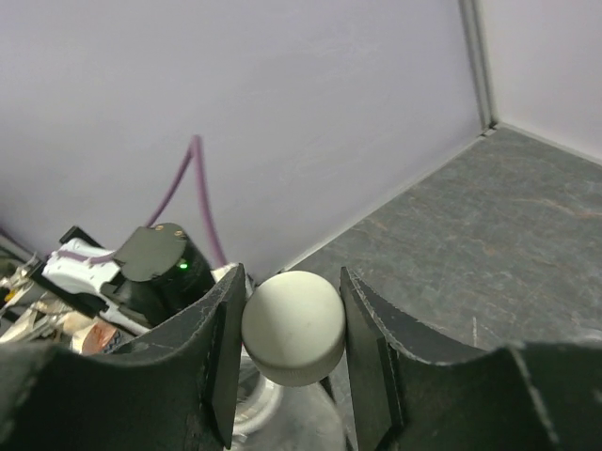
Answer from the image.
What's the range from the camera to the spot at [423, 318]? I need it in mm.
638

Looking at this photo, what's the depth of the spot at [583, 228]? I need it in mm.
610

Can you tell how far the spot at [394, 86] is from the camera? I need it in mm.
803

